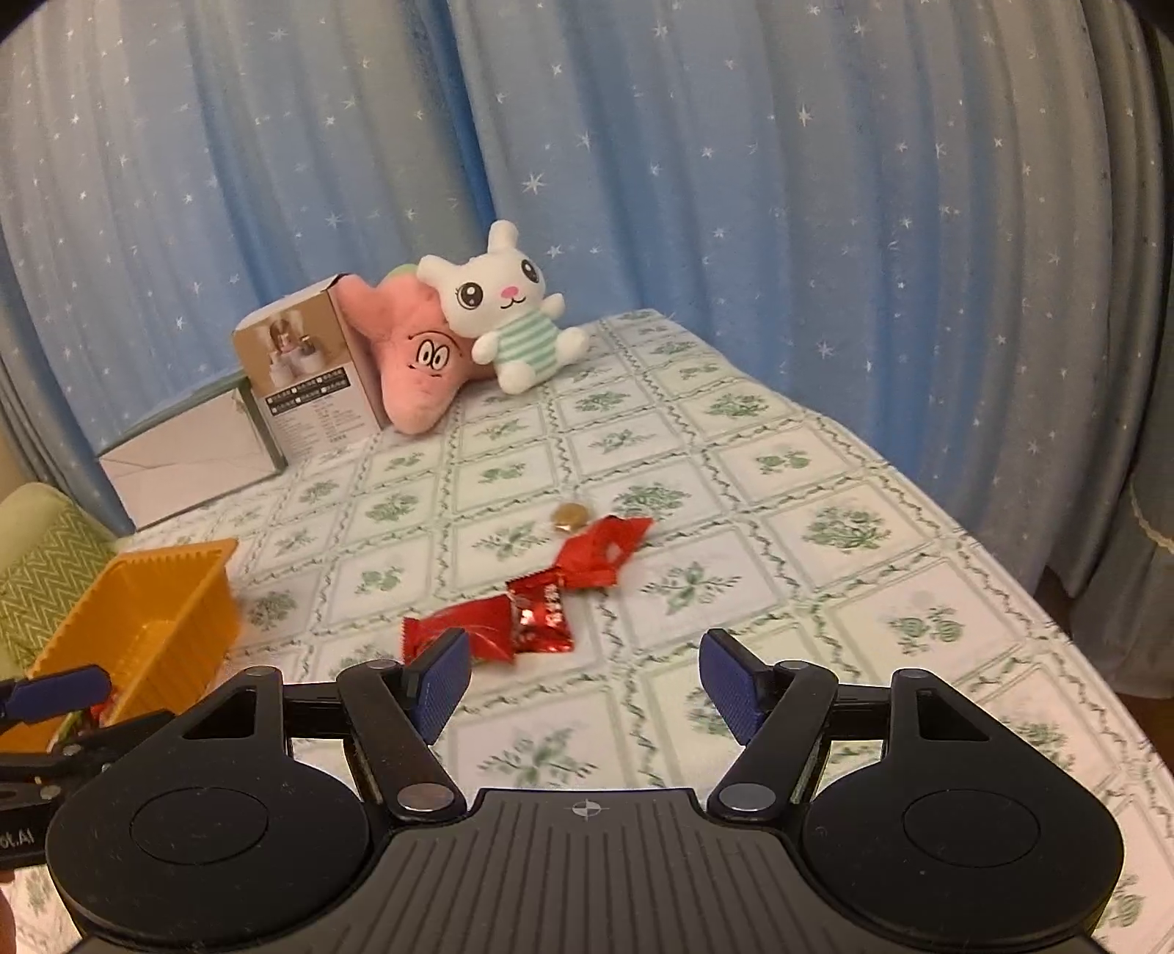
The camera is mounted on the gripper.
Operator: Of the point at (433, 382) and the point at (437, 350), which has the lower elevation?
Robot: the point at (433, 382)
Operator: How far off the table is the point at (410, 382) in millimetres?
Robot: ~52 millimeters
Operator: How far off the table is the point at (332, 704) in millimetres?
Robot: ~161 millimeters
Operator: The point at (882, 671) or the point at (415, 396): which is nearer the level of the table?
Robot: the point at (882, 671)
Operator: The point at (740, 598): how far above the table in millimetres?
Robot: ~0 millimeters
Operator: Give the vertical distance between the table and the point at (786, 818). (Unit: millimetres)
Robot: ~159 millimeters
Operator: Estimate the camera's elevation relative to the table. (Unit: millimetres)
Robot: ~224 millimeters
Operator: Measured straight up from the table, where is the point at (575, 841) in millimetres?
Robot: ~167 millimeters
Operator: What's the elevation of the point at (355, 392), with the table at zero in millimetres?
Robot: ~53 millimeters
